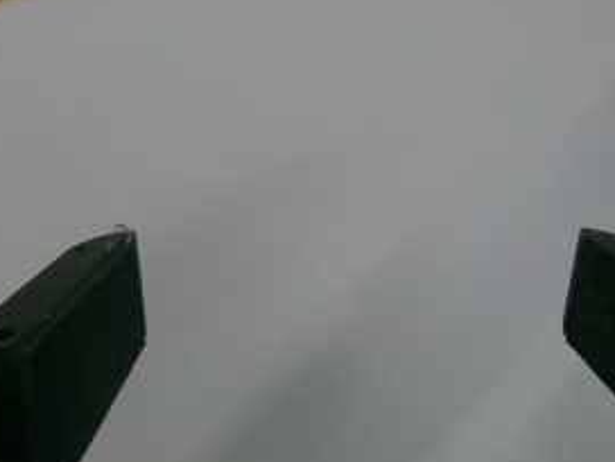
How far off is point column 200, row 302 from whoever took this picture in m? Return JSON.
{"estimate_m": 0.172}
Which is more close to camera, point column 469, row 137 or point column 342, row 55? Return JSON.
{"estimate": "point column 469, row 137"}
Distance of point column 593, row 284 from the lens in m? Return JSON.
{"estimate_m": 0.090}
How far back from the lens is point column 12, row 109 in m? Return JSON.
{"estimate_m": 0.240}
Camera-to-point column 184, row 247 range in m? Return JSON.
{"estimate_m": 0.186}
